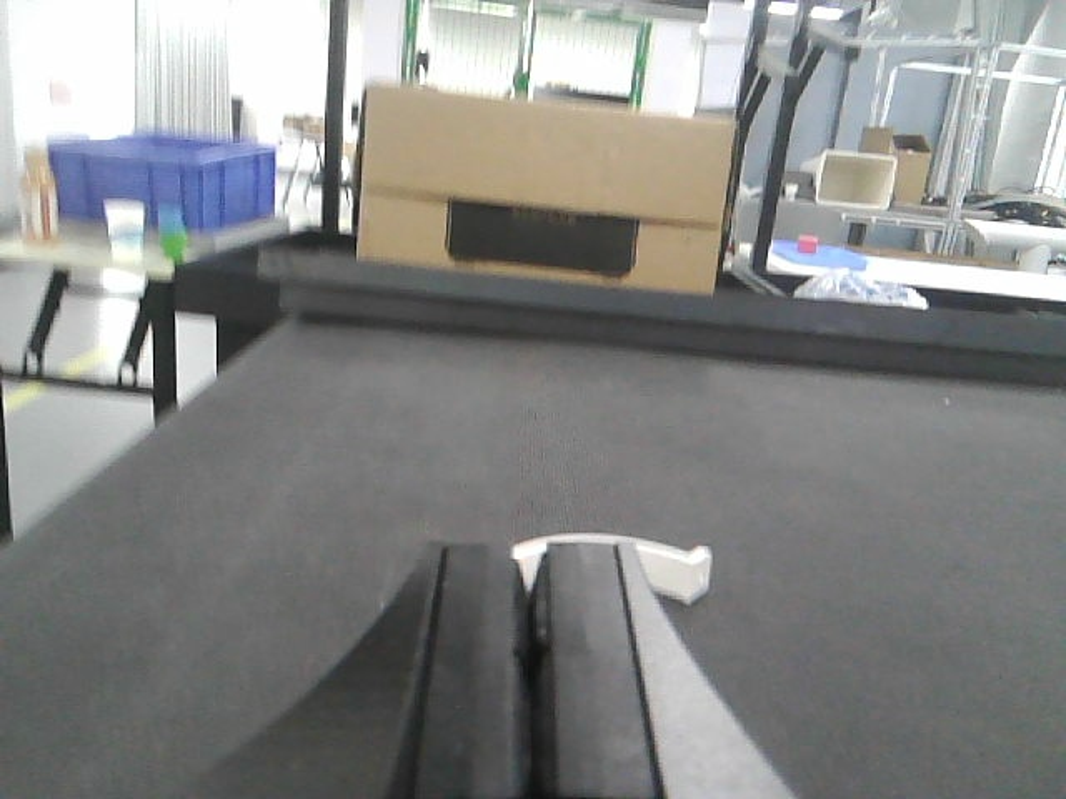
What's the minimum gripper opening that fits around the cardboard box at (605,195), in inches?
approximately 8.7 inches
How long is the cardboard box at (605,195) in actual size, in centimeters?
approximately 46.5 centimeters
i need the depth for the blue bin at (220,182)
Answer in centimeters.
approximately 167.0 centimeters
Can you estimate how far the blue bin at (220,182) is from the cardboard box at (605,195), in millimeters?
approximately 967 millimeters
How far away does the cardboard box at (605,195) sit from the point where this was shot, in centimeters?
approximately 103.1 centimeters
